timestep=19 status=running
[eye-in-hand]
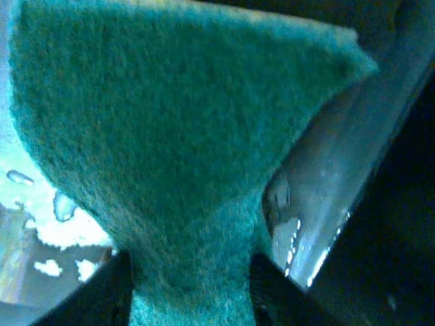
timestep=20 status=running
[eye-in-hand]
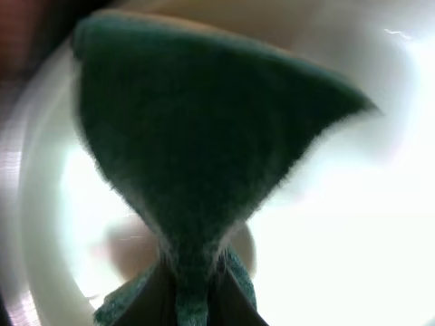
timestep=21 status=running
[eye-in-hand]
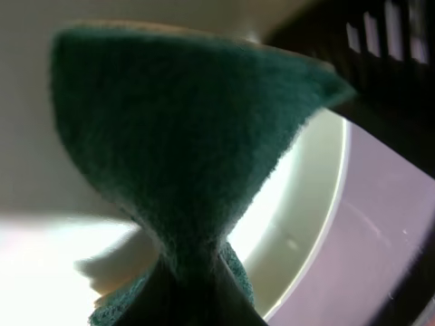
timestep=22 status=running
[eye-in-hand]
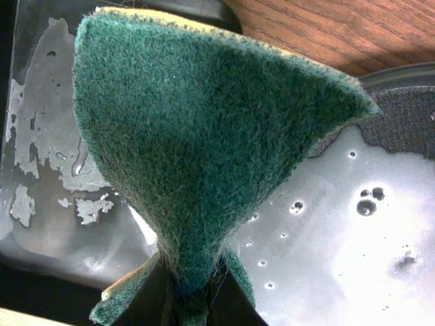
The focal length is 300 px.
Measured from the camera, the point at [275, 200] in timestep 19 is 106mm away.
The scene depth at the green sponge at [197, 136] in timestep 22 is 71mm.
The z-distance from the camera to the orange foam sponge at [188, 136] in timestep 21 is 78mm.
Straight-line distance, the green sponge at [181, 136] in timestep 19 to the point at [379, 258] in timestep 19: 83mm.
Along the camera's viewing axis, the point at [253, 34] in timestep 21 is 103mm out.
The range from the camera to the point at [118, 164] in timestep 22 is 77mm.
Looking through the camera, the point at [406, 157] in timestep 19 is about 98mm away.
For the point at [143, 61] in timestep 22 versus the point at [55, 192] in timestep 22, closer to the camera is the point at [143, 61] in timestep 22.
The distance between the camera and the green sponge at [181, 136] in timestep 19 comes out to 74mm.
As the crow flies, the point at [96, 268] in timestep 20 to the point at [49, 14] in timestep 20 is 91mm.
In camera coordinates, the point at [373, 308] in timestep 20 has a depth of 144mm.
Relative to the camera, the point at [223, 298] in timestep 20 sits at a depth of 65mm.
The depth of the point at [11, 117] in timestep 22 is 237mm.
